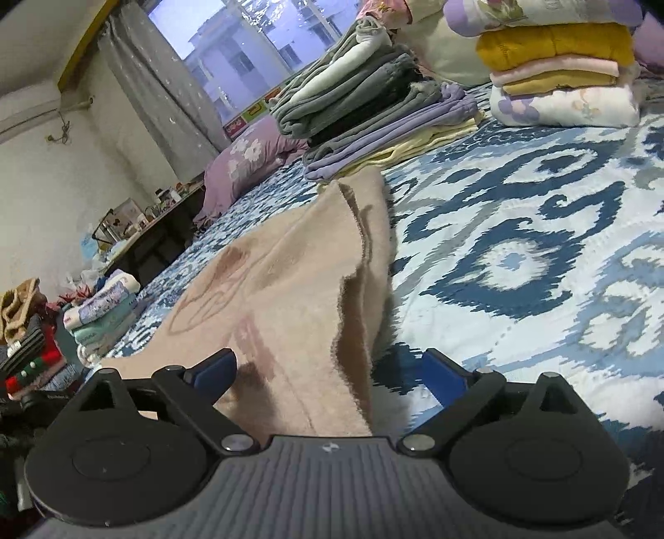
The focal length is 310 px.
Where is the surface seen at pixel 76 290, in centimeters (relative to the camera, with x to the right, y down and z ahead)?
(-130.1, 4.8, 120.3)

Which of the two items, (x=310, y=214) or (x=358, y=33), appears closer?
(x=310, y=214)

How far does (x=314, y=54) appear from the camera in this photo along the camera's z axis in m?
1.433

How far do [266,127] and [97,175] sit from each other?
1.560 meters

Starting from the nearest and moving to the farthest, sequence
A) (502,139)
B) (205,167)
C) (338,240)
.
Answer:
(338,240) < (502,139) < (205,167)

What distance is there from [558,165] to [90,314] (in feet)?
2.742

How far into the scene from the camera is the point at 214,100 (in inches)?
64.47

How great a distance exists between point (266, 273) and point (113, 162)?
2572 millimetres

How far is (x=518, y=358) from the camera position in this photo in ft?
0.357

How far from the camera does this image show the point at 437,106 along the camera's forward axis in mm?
363

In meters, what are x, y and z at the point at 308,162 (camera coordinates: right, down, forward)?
(-0.034, -0.195, 0.487)

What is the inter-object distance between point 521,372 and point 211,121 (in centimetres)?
207.3

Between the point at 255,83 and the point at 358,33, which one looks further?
the point at 255,83

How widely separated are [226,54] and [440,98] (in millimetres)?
1773

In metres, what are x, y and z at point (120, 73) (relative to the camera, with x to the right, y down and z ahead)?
(-1.464, -1.457, 1.432)

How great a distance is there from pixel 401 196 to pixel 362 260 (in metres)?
0.153

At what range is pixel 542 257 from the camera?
139 mm

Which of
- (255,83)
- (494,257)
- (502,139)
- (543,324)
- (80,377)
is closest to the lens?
(543,324)

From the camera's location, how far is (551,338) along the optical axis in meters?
0.104

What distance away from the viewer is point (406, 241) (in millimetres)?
235

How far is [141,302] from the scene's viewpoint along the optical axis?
71.9 centimetres

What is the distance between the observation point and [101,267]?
1.378 m

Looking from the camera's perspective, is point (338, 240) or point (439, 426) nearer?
point (439, 426)
